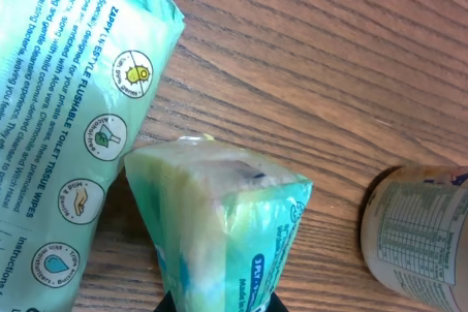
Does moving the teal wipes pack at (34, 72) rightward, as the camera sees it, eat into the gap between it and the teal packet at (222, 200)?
yes
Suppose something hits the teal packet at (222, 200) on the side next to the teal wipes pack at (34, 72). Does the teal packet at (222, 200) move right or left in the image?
right
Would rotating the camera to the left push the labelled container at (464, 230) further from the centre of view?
yes
